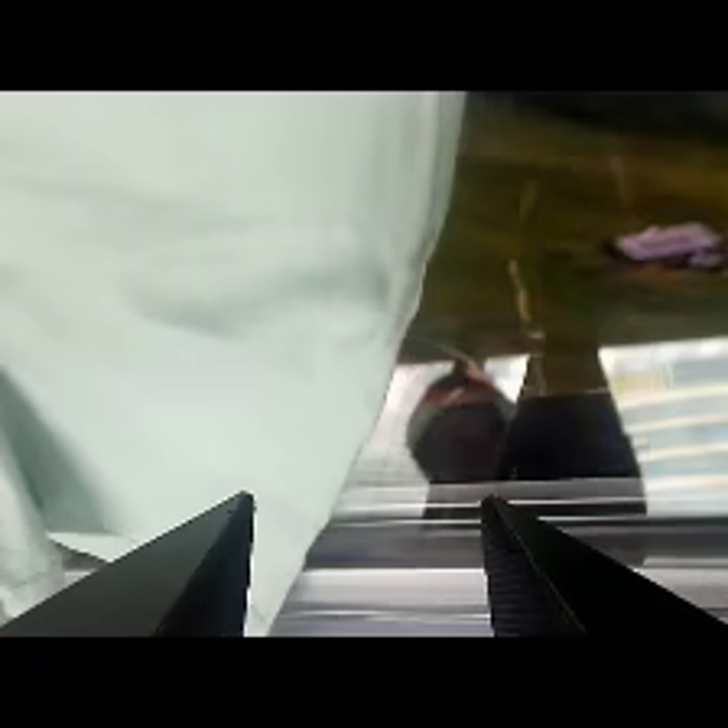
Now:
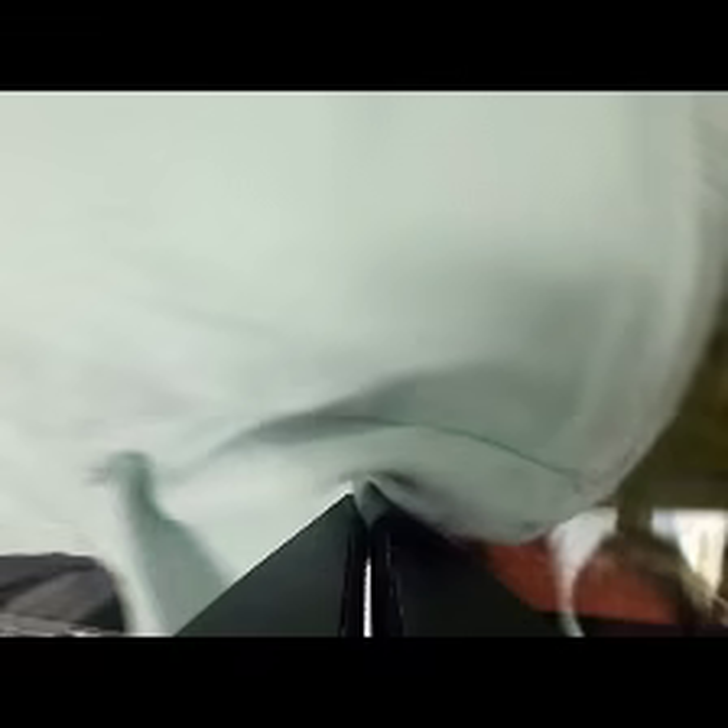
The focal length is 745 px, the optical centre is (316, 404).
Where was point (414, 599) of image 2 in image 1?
on the gripper
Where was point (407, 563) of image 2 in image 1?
on the gripper
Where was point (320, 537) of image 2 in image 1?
on the gripper
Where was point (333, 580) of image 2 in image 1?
on the gripper
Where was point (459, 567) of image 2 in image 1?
on the gripper
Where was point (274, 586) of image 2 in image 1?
on the gripper
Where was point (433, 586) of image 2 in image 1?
on the gripper
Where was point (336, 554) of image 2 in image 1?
on the gripper
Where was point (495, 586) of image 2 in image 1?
on the gripper
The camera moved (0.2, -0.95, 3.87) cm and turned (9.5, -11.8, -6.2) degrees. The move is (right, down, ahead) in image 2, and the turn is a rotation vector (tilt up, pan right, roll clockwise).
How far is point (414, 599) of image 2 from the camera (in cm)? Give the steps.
Same point in image 1: it moves with the camera, so can't triangulate
Depth ~ 11.6 cm
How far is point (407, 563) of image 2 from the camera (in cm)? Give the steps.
Same point in image 1: it moves with the camera, so can't triangulate
Depth ~ 13.0 cm
